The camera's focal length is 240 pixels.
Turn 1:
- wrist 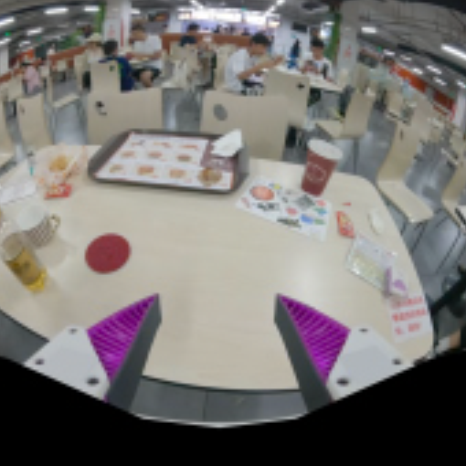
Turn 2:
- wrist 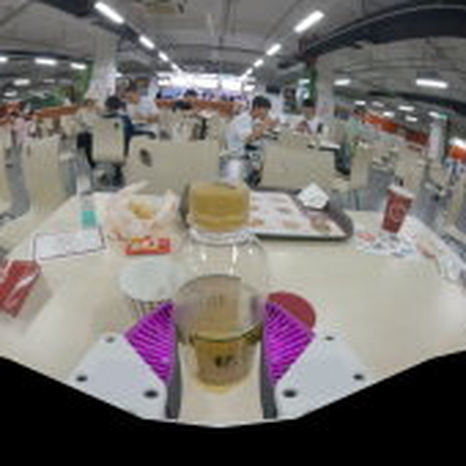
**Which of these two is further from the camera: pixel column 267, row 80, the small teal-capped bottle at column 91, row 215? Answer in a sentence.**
It's pixel column 267, row 80.

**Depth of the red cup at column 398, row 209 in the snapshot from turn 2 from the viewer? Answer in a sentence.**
It's about 55.5 cm away.

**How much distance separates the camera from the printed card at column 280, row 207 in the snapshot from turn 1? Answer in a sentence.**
It's 54.2 cm away.

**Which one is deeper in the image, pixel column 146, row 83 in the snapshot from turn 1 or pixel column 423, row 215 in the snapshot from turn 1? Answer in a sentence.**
Pixel column 146, row 83 in the snapshot from turn 1 is the farther one.

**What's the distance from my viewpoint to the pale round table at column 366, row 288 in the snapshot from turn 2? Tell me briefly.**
Roughly 37.9 cm from the viewpoint.

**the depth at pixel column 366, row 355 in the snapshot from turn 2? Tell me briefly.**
Roughly 25.5 cm from the viewpoint.

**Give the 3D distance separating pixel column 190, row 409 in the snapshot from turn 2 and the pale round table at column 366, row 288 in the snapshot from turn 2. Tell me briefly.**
About 34.8 cm.

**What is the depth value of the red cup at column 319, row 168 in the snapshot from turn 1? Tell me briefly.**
Depth: 52.7 cm.

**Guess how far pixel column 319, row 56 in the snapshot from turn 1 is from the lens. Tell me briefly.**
Somewhere near 211.7 cm.

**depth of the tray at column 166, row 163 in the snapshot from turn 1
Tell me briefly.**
59.9 cm.

